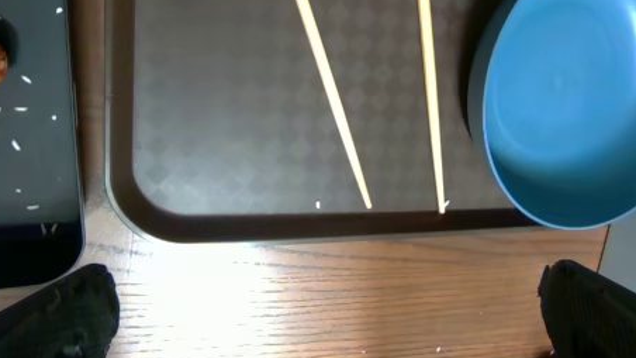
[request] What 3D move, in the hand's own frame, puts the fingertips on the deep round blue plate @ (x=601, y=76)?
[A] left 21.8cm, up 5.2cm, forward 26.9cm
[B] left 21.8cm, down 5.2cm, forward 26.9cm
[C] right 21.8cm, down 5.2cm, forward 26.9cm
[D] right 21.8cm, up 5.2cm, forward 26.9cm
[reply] [C] right 21.8cm, down 5.2cm, forward 26.9cm
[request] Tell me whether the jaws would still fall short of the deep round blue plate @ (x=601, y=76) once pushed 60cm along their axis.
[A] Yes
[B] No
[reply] [B] No
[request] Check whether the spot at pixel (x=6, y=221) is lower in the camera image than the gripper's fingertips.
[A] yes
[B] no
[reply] [B] no
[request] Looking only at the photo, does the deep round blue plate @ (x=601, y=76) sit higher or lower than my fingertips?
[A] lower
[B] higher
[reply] [B] higher
